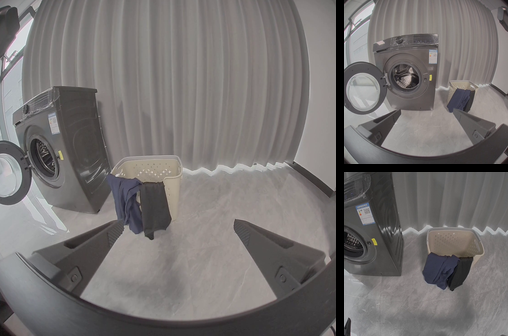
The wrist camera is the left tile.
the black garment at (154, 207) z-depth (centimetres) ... 55
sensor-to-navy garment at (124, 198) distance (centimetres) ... 53
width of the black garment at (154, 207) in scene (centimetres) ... 14
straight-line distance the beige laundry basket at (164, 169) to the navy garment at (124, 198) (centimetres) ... 34
